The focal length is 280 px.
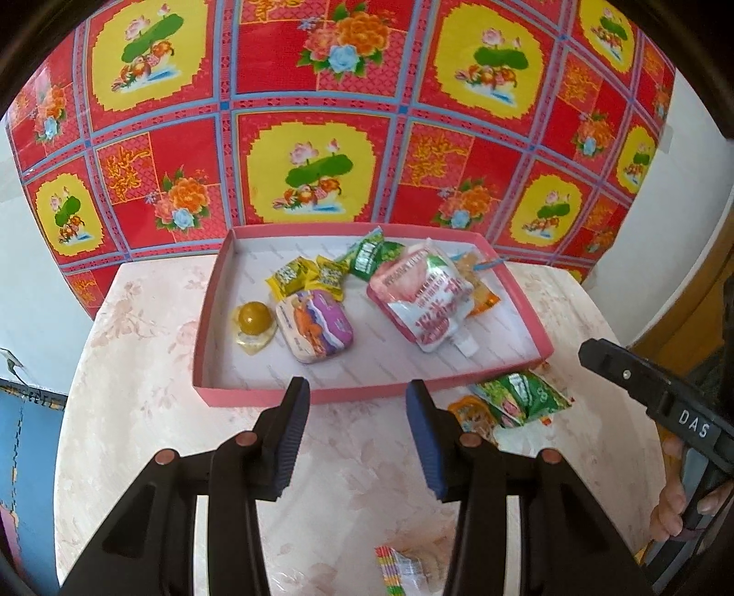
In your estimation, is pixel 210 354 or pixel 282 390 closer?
pixel 282 390

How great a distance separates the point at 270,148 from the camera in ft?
0.659

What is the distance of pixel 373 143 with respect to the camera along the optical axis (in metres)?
0.212

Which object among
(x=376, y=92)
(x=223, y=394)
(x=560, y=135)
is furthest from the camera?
(x=560, y=135)

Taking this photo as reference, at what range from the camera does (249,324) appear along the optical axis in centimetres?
19.9

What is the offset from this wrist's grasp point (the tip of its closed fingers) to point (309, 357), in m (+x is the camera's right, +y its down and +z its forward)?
(-0.031, -0.004, 0.059)

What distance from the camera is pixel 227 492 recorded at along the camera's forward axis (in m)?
0.053

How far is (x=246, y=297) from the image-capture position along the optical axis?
0.763 ft

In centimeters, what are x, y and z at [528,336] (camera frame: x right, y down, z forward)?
(16.5, 2.3, 23.1)

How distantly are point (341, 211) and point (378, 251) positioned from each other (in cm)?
5.8

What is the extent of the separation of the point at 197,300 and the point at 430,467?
0.231 meters

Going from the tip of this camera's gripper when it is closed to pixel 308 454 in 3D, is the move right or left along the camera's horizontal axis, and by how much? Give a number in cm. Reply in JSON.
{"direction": "left", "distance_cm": 2.9}

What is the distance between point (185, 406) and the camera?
0.539ft

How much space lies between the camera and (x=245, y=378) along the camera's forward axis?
0.611 feet

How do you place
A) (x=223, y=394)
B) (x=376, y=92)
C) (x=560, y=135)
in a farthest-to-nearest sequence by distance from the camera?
1. (x=560, y=135)
2. (x=376, y=92)
3. (x=223, y=394)

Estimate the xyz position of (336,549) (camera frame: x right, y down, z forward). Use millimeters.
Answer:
(-11, 139, 121)

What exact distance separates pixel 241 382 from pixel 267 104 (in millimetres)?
215

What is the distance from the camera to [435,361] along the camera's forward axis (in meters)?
0.217

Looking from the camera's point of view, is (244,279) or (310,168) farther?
(244,279)

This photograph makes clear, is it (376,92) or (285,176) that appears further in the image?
(285,176)

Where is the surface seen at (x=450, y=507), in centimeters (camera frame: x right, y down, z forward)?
(6.2, 12.7, 14.3)

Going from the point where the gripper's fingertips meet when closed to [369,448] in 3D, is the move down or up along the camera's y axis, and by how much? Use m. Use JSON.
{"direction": "down", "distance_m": 0.053}

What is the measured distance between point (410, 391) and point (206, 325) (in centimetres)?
15.1

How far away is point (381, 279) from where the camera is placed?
0.698ft

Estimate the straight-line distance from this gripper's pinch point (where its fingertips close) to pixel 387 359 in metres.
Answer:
0.086

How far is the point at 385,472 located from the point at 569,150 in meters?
0.371

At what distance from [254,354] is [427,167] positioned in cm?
22.6
